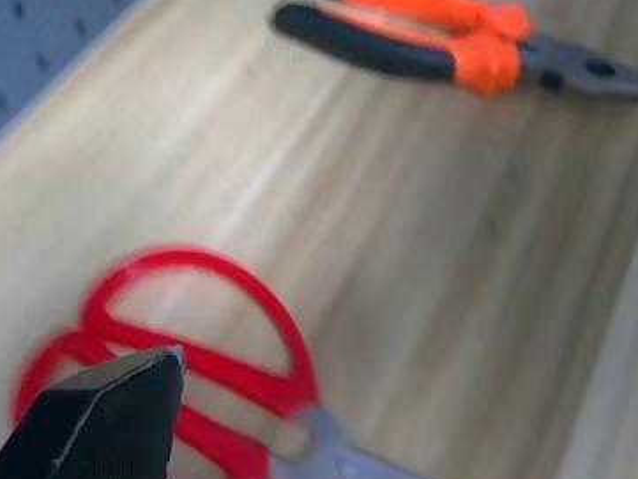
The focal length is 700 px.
Is the surface at (594, 442) at a shallower depth than the surface at (154, 204)?
(A) No
(B) Yes
B
Who is nearer to the camera, the surface at (152, 287) or the surface at (479, 149)?
(A) the surface at (152, 287)
(B) the surface at (479, 149)
A
Let me know the depth of the surface at (207, 121).
(A) 14.2 centimetres
(B) 29.7 centimetres
(C) 6.8 centimetres
(D) 62.1 centimetres
B
From where this photo was taken, how far away is the surface at (276, 161)?
(A) 28.6 centimetres
(B) 59.5 centimetres
A
I'm wondering how far the surface at (479, 149) is from the surface at (154, 204).
(A) 7.3 centimetres
(B) 13.3 centimetres
(C) 23.9 centimetres
(D) 4.1 centimetres
B
